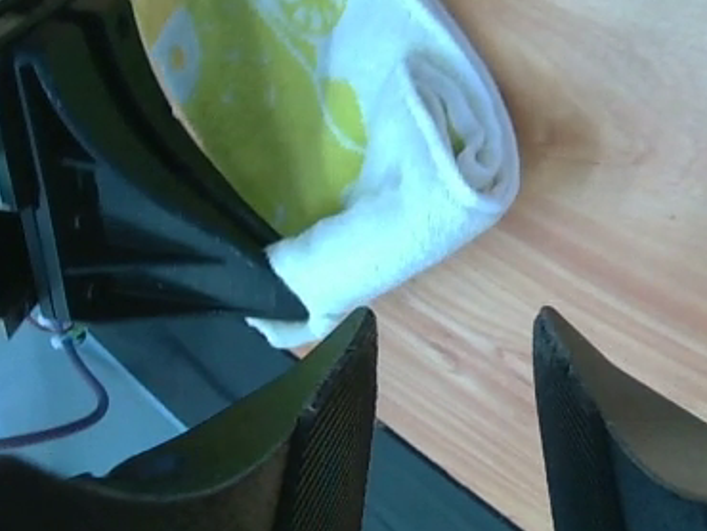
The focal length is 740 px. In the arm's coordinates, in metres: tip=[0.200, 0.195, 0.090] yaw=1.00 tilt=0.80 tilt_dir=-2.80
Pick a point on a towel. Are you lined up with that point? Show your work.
Towel: pixel (310, 62)
Where the gripper would land, going straight down: (637, 209)
Offset right in the image: about -0.117 m
Offset up in the image: about 0.029 m
Image right, in the arm's axes = (cos(yaw), sin(yaw)) = (cos(1.00), sin(1.00)) = (0.540, 0.841)
Image up, in the arm's axes = (-sin(yaw), cos(yaw)) = (-0.841, 0.540)
Move = offset right * image right + offset up * image up = -0.117 * (0.540, 0.841) + 0.029 * (-0.841, 0.540) = (-0.088, -0.083) m
New position = tip + move = (0.200, 0.195) + (-0.088, -0.083) = (0.112, 0.112) m
Length of the move = sqrt((-0.088)^2 + (-0.083)^2) = 0.121 m
Lined up (within 0.02 m)? 0.121 >= 0.02, so no
